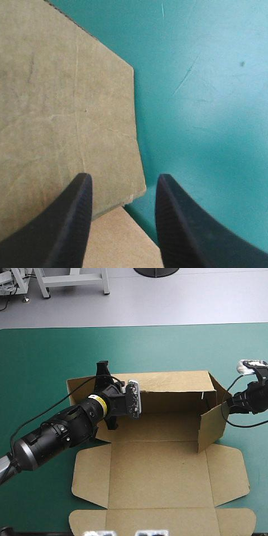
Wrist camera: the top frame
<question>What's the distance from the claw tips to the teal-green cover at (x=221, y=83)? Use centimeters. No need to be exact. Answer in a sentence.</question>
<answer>The teal-green cover at (x=221, y=83) lies roughly 13 cm from the fingertips.</answer>
